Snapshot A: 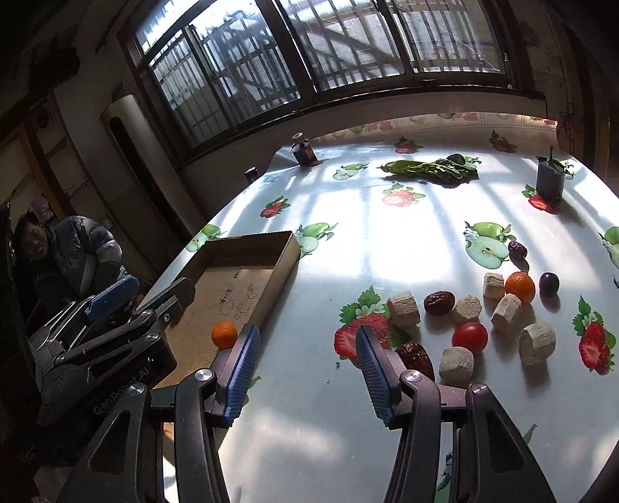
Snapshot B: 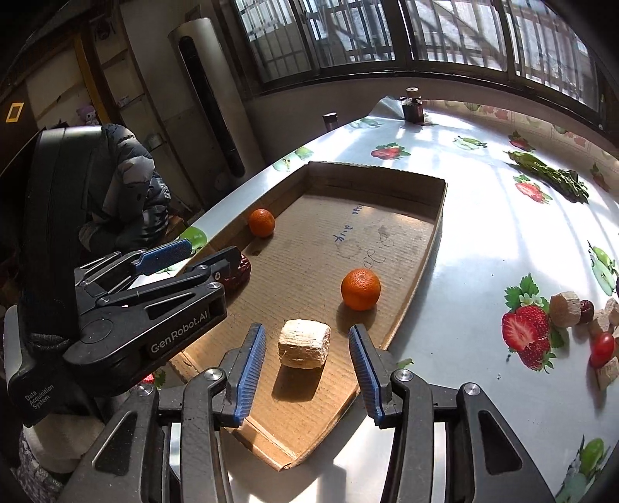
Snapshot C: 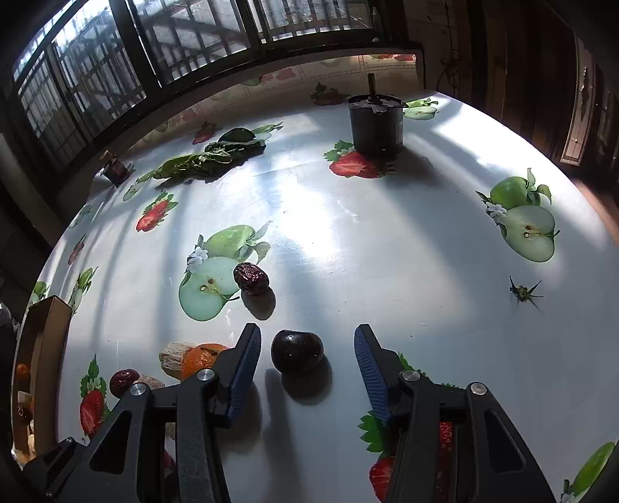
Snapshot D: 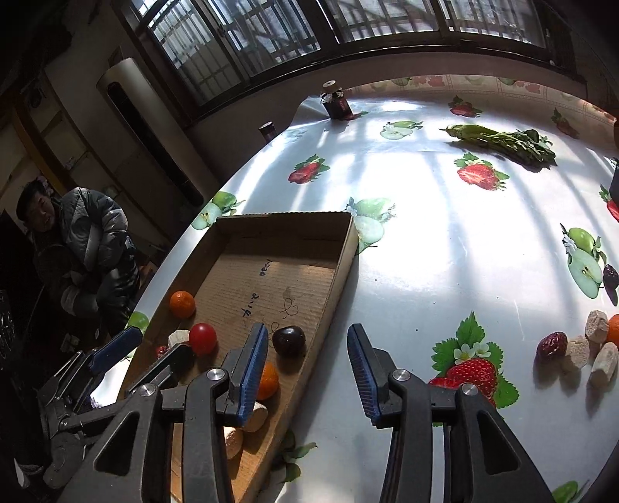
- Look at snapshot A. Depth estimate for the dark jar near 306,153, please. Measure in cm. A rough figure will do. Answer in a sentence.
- That's 63cm.
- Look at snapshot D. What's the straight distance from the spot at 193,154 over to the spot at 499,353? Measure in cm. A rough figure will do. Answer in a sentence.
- That's roughly 204cm.
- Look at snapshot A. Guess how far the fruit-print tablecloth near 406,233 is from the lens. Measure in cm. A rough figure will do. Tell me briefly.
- About 30cm from the camera.
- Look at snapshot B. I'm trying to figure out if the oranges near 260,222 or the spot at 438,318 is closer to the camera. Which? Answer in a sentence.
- Pretty sure it's the spot at 438,318.
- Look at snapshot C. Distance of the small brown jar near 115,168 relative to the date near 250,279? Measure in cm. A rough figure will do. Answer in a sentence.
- The distance is about 60cm.
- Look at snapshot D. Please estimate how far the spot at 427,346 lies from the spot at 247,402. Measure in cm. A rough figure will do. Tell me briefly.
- Roughly 14cm.
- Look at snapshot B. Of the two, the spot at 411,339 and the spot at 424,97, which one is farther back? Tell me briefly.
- Looks like the spot at 424,97.
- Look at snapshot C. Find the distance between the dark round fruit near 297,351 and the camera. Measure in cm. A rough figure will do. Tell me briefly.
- Around 11cm.
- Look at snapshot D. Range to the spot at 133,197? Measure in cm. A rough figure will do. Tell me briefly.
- About 143cm.
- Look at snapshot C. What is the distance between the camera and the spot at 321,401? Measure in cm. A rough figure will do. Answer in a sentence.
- I'd estimate 11cm.
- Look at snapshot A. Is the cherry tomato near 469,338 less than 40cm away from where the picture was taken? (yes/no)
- yes
